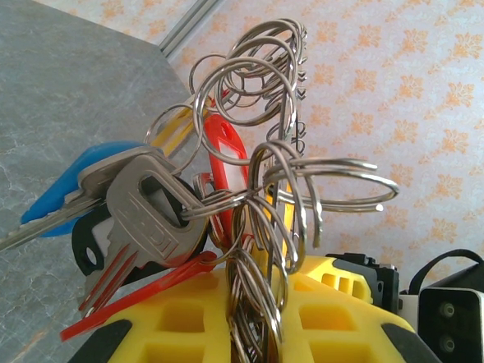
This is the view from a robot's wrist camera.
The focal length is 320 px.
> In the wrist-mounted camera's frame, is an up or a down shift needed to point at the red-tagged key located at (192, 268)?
up
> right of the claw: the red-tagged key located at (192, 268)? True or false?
false
